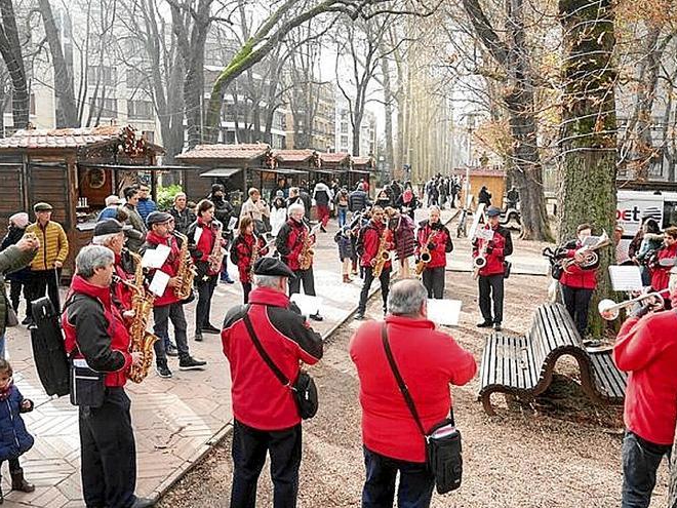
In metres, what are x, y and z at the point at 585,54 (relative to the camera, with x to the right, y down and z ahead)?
(3.30, -2.67, 9.33)

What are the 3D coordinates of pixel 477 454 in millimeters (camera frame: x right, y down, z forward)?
(1211, 1749, 6028)

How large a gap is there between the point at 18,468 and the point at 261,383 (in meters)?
2.09

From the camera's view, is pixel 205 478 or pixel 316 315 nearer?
pixel 205 478

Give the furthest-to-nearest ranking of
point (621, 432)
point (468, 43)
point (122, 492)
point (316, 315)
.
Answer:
1. point (468, 43)
2. point (316, 315)
3. point (621, 432)
4. point (122, 492)

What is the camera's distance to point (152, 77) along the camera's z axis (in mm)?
44735

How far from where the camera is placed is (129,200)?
413 inches

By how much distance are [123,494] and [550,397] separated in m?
4.73

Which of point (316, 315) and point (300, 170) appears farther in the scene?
point (300, 170)

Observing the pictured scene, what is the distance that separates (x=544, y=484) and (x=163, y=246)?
14.5 feet

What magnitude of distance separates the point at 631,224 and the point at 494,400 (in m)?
9.32

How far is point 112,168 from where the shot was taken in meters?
13.2

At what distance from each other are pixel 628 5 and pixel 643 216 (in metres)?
6.38

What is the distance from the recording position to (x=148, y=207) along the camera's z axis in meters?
12.7

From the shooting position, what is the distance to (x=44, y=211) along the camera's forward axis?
28.7ft

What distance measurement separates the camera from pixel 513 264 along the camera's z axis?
1809 centimetres

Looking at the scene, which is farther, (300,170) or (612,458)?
(300,170)

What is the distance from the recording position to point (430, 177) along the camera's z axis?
74653 millimetres

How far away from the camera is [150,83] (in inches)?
1936

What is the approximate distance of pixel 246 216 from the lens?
31.9ft

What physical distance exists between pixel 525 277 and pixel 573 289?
6906mm

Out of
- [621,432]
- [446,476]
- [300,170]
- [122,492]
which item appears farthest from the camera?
[300,170]

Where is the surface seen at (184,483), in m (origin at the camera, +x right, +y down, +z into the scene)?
(-1.19, 1.78, 5.20)
